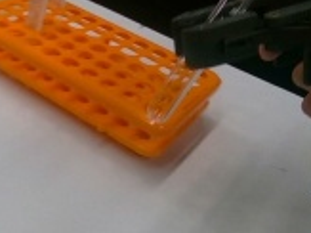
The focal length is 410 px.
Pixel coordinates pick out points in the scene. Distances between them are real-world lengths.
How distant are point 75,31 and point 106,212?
20.1cm

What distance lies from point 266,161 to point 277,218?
7.0 cm

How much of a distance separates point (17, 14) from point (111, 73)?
13.4 cm

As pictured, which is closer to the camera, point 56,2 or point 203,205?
point 203,205

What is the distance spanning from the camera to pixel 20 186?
0.977ft

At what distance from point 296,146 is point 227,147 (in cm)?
7.9

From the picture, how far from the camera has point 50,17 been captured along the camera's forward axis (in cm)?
42.8

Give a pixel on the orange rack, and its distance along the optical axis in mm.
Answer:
[88, 73], 366 mm

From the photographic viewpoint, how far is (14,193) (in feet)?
0.95

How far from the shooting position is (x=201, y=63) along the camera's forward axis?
0.751 ft

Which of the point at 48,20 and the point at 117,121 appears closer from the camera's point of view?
the point at 117,121

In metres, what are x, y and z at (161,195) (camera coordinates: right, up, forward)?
(0.003, -0.063, 0.335)

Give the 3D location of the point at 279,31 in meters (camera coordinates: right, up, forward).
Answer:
(0.061, 0.043, 0.224)

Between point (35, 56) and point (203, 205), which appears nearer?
point (203, 205)

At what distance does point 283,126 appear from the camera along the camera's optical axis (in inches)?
18.49

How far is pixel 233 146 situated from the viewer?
0.42 m

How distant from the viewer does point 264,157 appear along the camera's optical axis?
1.361 ft

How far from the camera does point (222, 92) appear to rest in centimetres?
49.9
